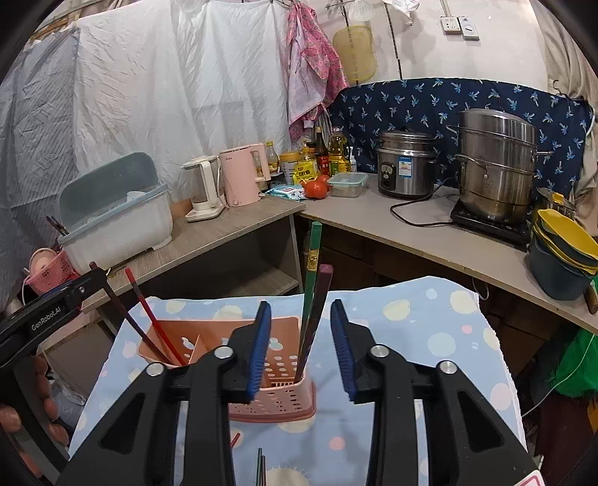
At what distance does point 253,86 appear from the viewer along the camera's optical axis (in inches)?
35.63

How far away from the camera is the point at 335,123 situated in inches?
49.19

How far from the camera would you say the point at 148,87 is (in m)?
0.579

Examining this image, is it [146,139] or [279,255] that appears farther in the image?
[279,255]

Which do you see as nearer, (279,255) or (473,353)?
(473,353)

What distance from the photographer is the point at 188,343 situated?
260 millimetres

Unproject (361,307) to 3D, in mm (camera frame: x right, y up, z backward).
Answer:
(109, -101, -402)

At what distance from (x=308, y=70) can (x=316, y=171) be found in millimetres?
628

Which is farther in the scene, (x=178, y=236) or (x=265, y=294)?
(x=265, y=294)

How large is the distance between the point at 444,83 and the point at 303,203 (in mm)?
840

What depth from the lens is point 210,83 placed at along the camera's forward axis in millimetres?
776

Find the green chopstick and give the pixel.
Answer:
[312, 277]

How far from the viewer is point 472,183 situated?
20.72 inches

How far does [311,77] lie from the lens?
1.003 meters

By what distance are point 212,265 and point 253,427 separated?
92.1 centimetres

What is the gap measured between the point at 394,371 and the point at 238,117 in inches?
44.98

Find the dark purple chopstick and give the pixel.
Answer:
(318,310)

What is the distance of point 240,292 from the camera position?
38.43 inches

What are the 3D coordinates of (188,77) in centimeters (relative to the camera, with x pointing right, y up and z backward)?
(-47.8, 74.0, -68.8)
